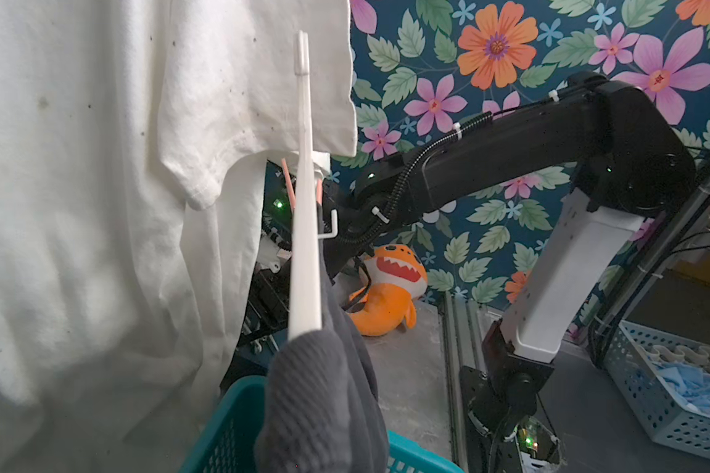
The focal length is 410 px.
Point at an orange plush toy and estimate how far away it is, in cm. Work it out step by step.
Position in the image: (397, 272)
Edge pixels: (378, 335), (403, 245)
Size in the image = sqrt((403 - 378)^2 + (335 - 245)^2) = 93 px
Actual size: about 17.4 cm
Depth = focal length * actual size / size in the image = 410 * 17.4 / 93 = 76.7 cm
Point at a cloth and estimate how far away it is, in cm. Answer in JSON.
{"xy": [701, 390], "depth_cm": 68.2}
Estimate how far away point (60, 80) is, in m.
0.27
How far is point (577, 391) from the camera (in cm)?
74.2
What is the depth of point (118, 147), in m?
0.29
